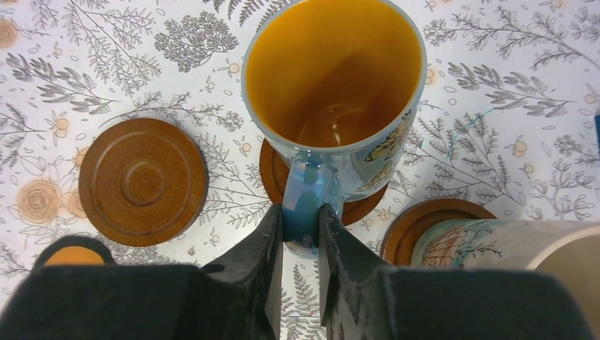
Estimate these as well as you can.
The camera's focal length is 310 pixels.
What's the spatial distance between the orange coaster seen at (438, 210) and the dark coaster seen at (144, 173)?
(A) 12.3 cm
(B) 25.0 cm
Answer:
B
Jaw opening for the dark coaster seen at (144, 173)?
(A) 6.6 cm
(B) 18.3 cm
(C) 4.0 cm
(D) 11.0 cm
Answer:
D
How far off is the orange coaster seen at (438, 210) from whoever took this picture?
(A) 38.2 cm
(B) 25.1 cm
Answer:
B
